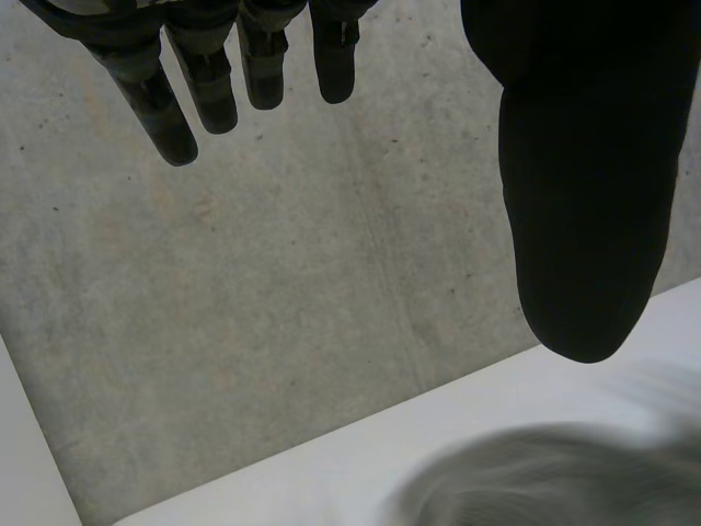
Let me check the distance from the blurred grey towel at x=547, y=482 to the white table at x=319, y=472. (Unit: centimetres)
30.3 cm or so.
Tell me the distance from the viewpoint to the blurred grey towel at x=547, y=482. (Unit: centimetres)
Looks like 45.0 cm.
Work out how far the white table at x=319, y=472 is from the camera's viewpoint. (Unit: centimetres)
About 60.6 cm from the camera.
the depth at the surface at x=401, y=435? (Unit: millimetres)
632 mm or so.
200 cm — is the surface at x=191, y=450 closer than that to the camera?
yes
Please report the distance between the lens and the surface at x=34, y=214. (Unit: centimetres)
About 60.9 cm.
